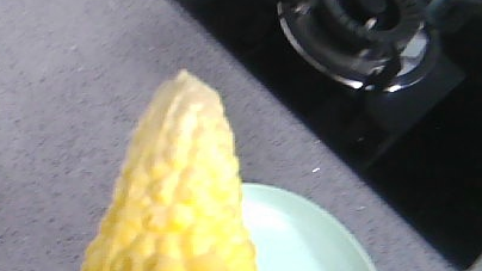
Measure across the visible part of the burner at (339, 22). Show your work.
True span ≈ 17.0 cm
Edges: (278, 12), (437, 38)
Span in the image = √((437 - 278)² + (38 - 12)²) = 161 px
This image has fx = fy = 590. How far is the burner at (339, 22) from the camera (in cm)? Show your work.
Depth = focal length · true span / span in the image = 590 · 17.0 / 161 = 62.3 cm
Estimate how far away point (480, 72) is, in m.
0.626
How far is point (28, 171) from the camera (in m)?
0.469
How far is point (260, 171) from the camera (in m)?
0.512
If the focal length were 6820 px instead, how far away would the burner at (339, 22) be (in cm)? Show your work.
Depth = focal length · true span / span in the image = 6820 · 17.0 / 161 = 720.1 cm
